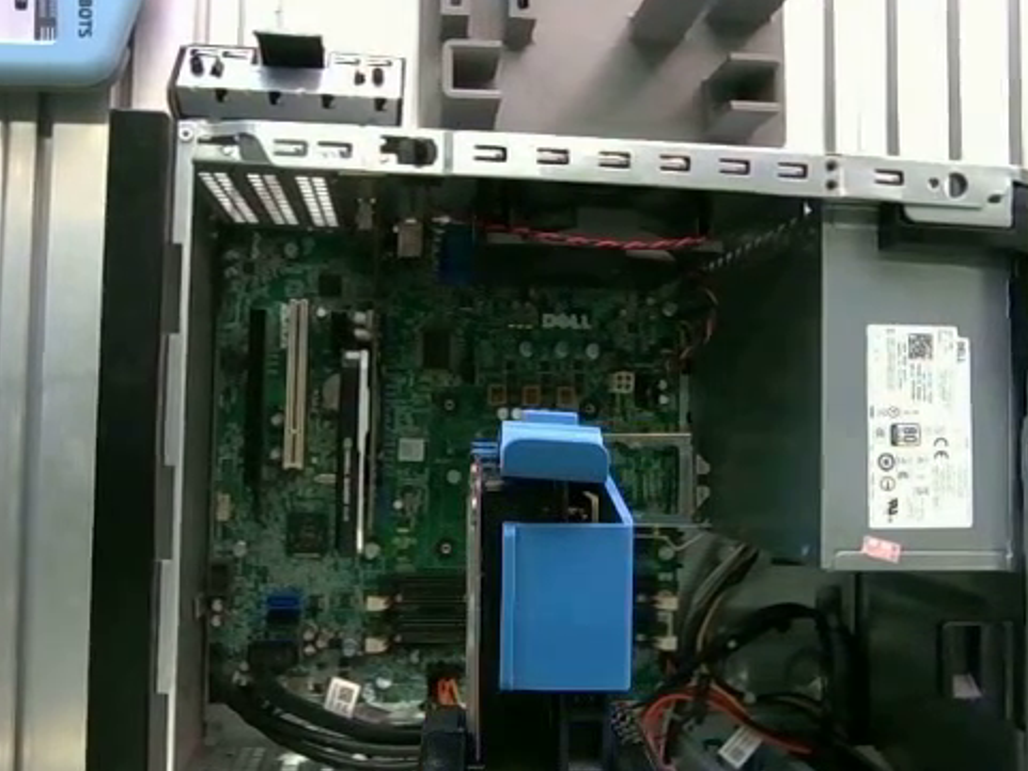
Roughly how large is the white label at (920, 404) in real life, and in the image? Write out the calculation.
Actual size ≈ 7.7 cm
Opposite edges: (920, 327), (920, 528)
Size in pixels = 528 − 327 = 201 px
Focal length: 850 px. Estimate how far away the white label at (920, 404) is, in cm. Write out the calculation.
Distance = focal length × actual size ÷ size in pixels = 850 × 7.7 ÷ 201 = 32.6 cm
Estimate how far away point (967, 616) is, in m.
0.381
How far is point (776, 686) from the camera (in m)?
0.465
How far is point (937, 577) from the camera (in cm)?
40.0
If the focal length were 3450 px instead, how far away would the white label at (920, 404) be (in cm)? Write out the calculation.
Distance = focal length × actual size ÷ size in pixels = 3450 × 7.7 ÷ 201 = 132.2 cm
